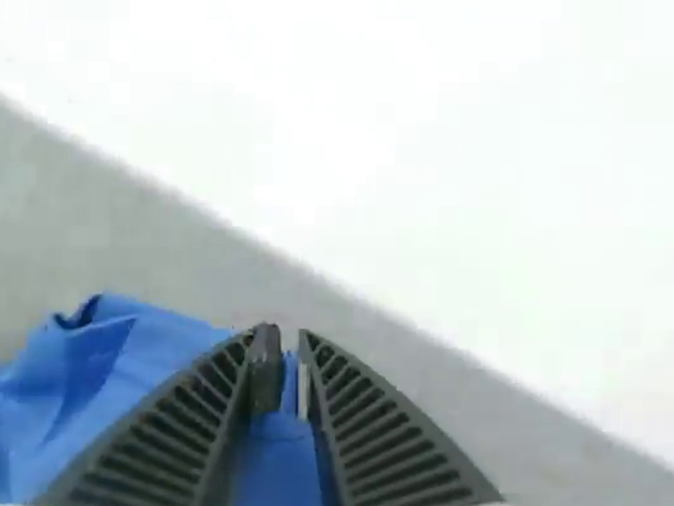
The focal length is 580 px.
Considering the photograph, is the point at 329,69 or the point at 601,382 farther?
the point at 601,382

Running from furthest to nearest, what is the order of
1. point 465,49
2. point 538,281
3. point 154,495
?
point 538,281 → point 465,49 → point 154,495

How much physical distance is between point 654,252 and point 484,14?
0.693 feet

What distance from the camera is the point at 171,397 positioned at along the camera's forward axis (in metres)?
0.10

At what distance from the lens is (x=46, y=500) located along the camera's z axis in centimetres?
7.7

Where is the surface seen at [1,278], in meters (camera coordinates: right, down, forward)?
(-0.230, 0.017, 0.395)

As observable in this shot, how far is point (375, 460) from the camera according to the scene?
91mm

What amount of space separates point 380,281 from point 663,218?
0.716 ft

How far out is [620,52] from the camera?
0.33 m

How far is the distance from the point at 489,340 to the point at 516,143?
0.654ft

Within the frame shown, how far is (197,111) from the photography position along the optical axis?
1.439 feet

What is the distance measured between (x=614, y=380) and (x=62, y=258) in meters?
0.46

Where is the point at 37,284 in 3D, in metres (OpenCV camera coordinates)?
(-0.209, 0.022, 0.403)

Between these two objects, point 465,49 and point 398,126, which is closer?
point 465,49

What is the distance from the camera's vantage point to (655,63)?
33.4cm

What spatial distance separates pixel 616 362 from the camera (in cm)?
49.7

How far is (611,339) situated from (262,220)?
306 mm

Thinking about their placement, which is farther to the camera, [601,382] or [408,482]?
[601,382]

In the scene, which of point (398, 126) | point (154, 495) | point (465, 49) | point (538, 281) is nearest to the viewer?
point (154, 495)

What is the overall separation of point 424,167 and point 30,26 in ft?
1.02

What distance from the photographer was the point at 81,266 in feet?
1.39

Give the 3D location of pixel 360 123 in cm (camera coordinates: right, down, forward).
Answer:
(1.6, -9.2, 41.0)

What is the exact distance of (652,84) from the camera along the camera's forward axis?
1.120 feet
